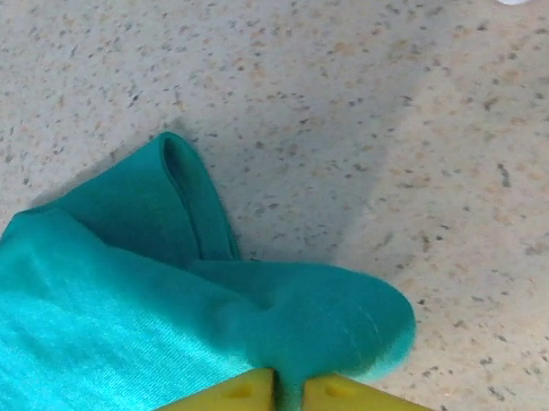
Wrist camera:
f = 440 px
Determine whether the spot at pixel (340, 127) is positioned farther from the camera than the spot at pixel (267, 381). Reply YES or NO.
YES
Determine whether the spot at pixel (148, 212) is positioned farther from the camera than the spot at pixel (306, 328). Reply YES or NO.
YES
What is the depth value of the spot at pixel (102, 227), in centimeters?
18.0
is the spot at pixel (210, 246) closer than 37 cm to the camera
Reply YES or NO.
YES
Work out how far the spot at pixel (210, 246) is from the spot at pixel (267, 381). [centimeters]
9.5
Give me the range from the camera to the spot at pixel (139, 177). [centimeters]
18.1
